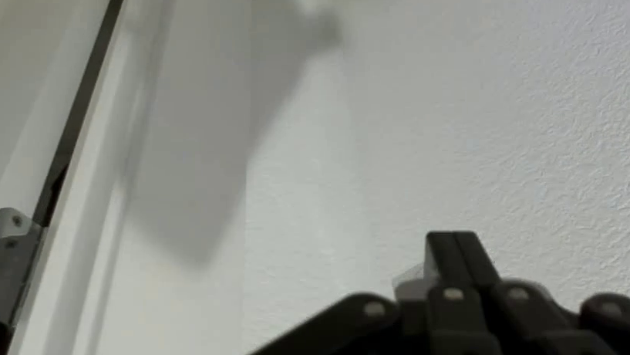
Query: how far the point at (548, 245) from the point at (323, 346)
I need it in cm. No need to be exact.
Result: 29 cm
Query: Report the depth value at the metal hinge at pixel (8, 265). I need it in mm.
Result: 413 mm
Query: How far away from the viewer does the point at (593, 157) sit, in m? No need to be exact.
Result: 0.36 m
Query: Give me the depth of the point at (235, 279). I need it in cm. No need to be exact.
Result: 36 cm
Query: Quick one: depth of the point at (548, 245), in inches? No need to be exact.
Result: 14 in
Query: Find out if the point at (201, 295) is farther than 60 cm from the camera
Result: No
